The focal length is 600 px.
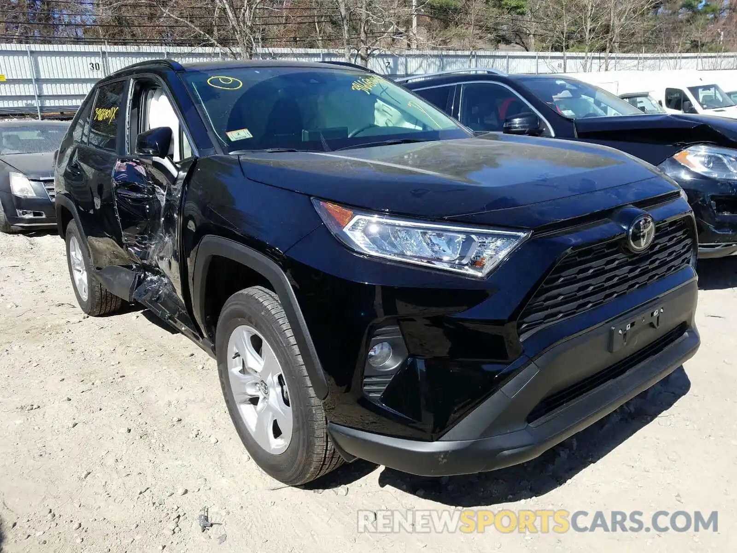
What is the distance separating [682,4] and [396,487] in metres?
57.0

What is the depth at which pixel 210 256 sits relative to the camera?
2633 millimetres

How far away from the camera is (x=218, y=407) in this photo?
10.9ft

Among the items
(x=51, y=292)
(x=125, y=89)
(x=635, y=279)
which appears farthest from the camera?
(x=51, y=292)

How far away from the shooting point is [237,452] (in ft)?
9.54

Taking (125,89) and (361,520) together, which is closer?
(361,520)

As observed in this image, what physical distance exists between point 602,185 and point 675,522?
4.37 feet

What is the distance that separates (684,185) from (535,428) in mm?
3125

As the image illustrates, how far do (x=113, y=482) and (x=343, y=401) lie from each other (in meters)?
1.36

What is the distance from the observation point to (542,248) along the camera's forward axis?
1986 mm

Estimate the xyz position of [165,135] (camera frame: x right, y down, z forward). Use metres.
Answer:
(-1.03, -0.71, 3.04)

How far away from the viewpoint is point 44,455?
2.97 meters

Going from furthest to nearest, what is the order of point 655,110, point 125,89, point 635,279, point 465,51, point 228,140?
point 465,51
point 655,110
point 125,89
point 228,140
point 635,279

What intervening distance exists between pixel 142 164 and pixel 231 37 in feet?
59.2

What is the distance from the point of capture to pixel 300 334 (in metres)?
2.15

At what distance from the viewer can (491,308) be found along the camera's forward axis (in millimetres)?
1913

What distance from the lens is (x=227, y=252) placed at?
2.47m

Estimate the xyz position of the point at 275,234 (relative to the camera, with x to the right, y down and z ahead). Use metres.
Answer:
(-0.35, -0.15, 2.21)

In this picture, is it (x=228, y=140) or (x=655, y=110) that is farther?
(x=655, y=110)

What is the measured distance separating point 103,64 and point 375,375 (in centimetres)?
2381

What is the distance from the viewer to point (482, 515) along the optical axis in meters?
2.42

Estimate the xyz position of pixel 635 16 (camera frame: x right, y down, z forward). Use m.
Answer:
(15.16, -14.76, 33.94)

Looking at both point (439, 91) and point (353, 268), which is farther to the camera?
point (439, 91)
